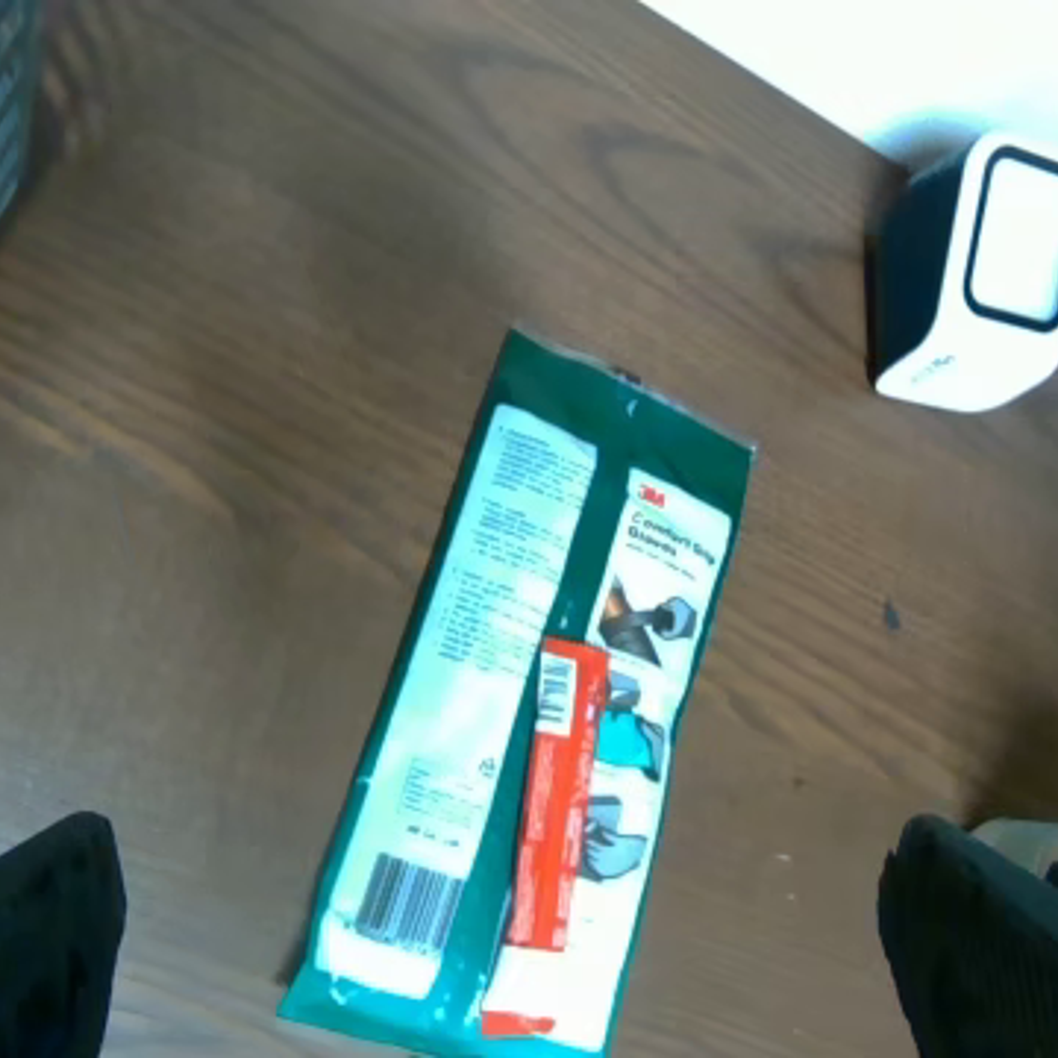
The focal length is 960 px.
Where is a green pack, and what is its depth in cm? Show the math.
Location: (595, 501)
Opposite edges: (393, 672), (667, 759)
Span in the image = √((667 - 393)² + (759 - 672)²) = 287 px
Real span ≈ 12.7 cm
Depth = focal length × real span / span in the image = 960 × 12.7 / 287 = 42.5 cm
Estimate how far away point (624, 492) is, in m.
0.439
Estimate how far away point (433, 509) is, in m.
0.413
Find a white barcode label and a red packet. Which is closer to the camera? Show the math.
White barcode label: at (412, 894), depth ≈ 36.7 cm
Red packet: at (577, 686), depth ≈ 40.6 cm
Depths: 36.7 < 40.6
Closer: white barcode label
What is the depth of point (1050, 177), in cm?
47.2
